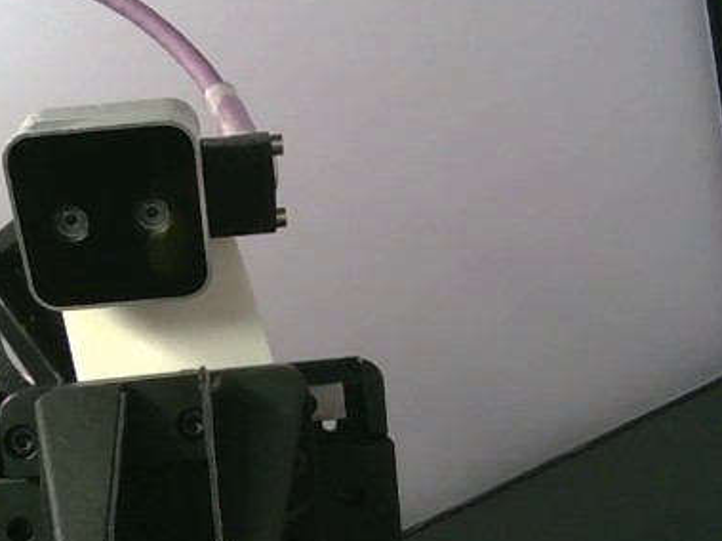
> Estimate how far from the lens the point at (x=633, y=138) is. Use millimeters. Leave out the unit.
899
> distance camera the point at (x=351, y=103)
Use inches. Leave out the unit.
30.8
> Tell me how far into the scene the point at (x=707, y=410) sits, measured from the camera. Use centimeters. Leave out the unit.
87.0
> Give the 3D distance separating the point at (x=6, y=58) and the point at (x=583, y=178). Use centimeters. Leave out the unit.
56.8
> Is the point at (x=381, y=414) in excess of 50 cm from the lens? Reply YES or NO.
NO
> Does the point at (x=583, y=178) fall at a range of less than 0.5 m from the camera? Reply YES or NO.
NO
